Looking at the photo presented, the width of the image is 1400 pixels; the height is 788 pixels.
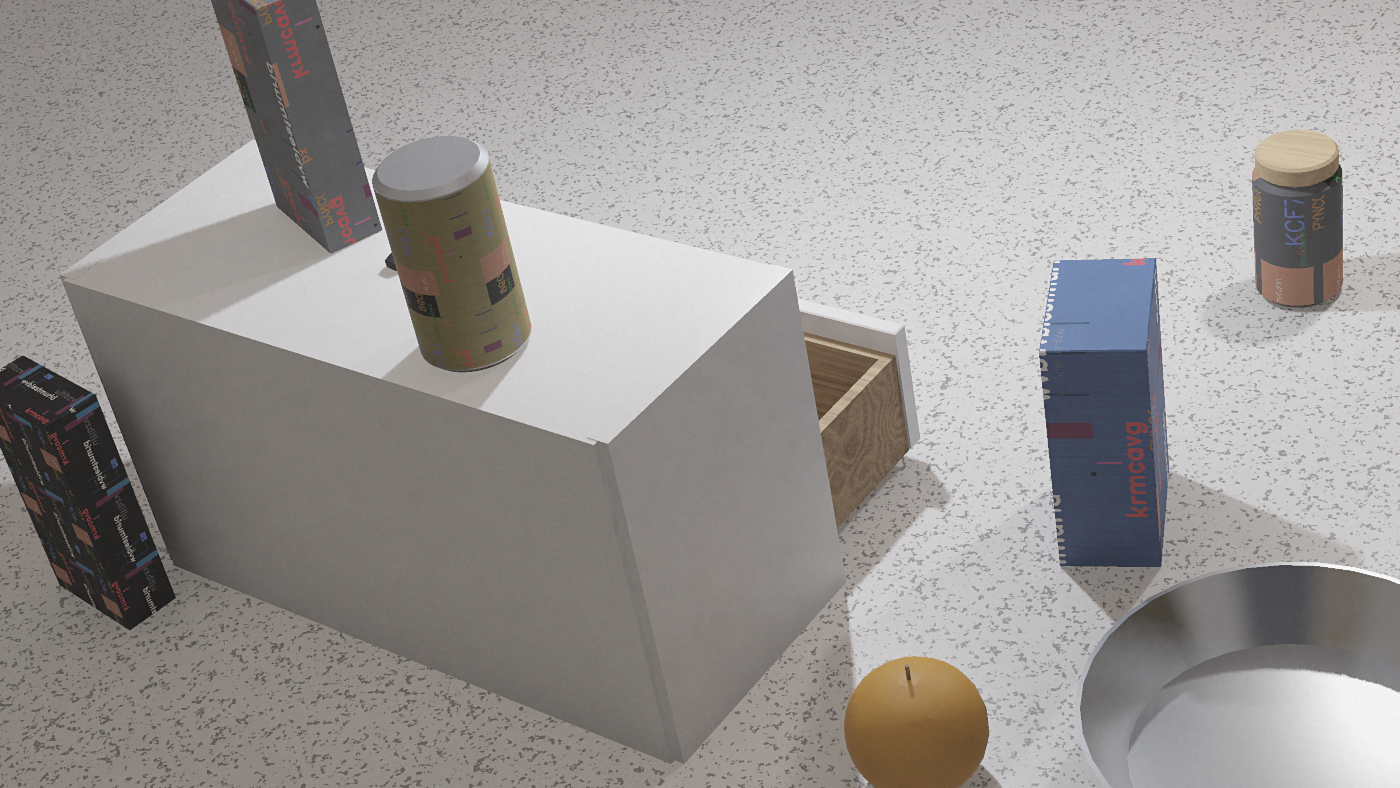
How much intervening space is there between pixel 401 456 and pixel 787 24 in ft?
2.977

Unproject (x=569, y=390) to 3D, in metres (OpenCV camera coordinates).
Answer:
(-0.073, -0.002, 1.276)

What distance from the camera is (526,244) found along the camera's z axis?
141.2 cm

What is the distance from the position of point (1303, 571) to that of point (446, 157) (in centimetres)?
55.6

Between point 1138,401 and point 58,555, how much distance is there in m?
0.745

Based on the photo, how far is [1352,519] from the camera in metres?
1.444

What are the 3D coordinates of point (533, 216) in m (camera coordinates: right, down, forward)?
(-0.105, -0.112, 1.439)

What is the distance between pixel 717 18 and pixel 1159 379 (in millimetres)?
855

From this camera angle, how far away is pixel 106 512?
1514 millimetres

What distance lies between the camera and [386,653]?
1495 mm

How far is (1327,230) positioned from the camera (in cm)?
159.6

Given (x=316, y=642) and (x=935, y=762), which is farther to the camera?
(x=316, y=642)

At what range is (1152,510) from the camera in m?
1.411

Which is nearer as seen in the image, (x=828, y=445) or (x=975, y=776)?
(x=975, y=776)

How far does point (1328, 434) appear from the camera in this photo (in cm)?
151.6

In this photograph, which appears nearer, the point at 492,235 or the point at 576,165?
the point at 492,235

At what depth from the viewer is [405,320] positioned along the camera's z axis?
4.475 feet
